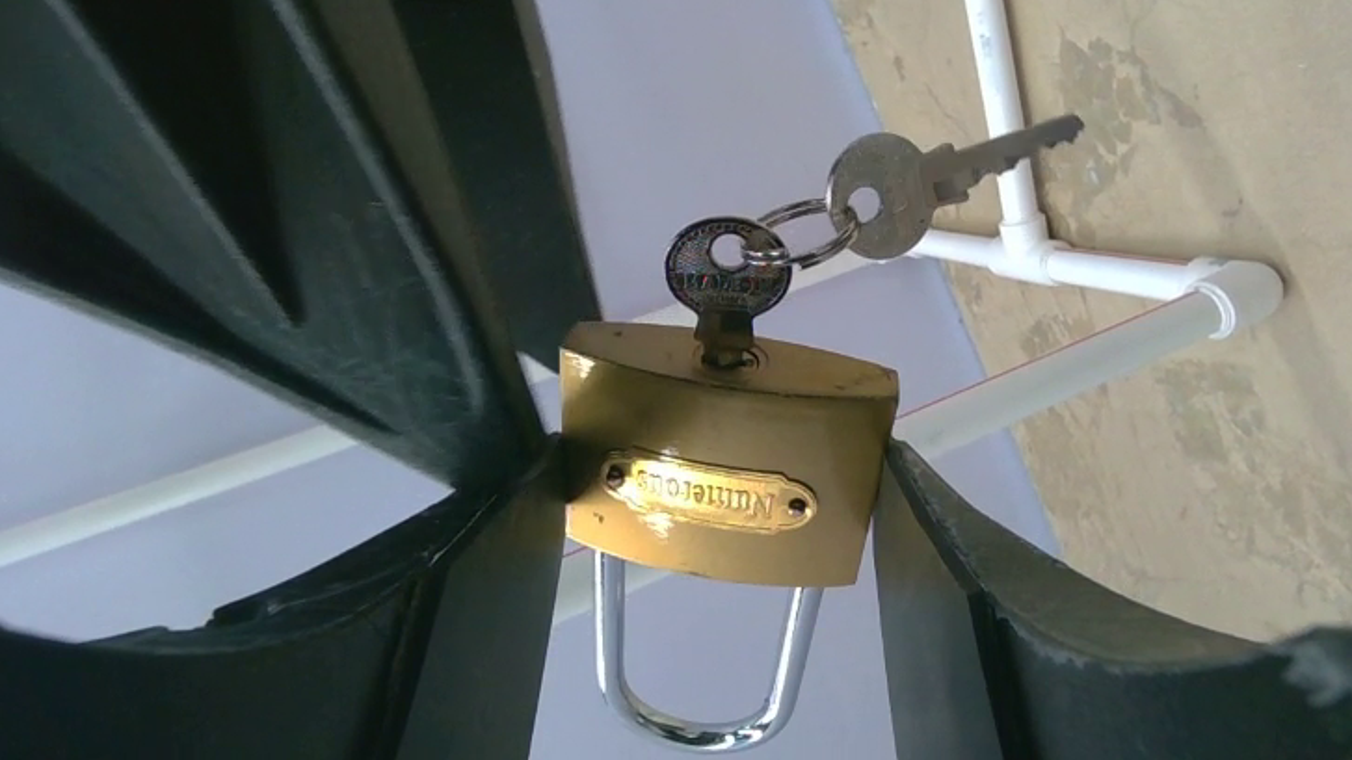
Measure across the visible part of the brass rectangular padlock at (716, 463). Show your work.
True size ≈ 3.6 cm
Edge pixels: (700, 575), (730, 369)
Size in pixels = √((730 - 700)² + (575 - 369)²) = 208 px
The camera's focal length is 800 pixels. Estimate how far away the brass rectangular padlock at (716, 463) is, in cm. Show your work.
Distance = focal length · true size / size in pixels = 800 · 3.6 / 208 = 13.8 cm
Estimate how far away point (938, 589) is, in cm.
8.8
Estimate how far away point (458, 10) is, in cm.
14.5
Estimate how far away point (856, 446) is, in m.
0.130
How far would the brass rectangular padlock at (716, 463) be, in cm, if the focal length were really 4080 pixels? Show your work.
Distance = focal length · true size / size in pixels = 4080 · 3.6 / 208 = 70.6 cm
